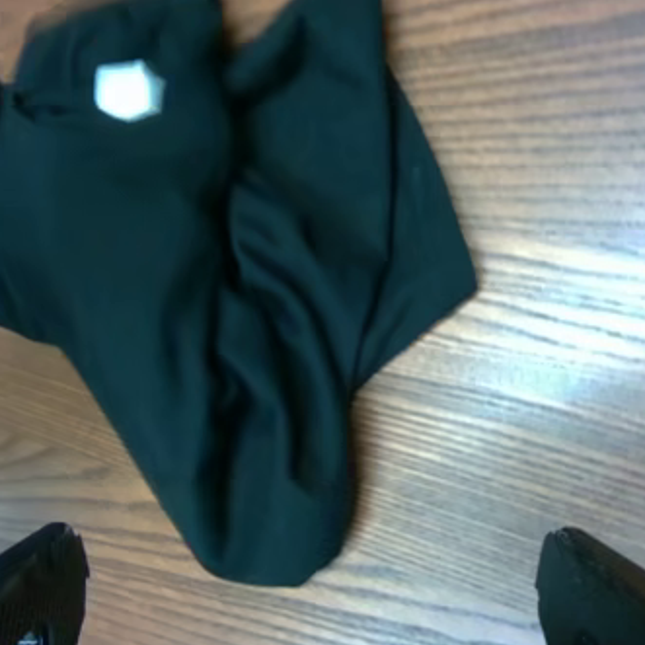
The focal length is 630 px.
Question: Which side of the black garment at (219, 244) do I nudge, left or right, so it ends up farther from the middle of the image? Answer in JSON.
Answer: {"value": "right"}

Question: Would a sideways shift to the camera's right take the gripper away from or toward the white tag at (127, 84)? Answer in JSON.
Answer: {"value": "away from"}

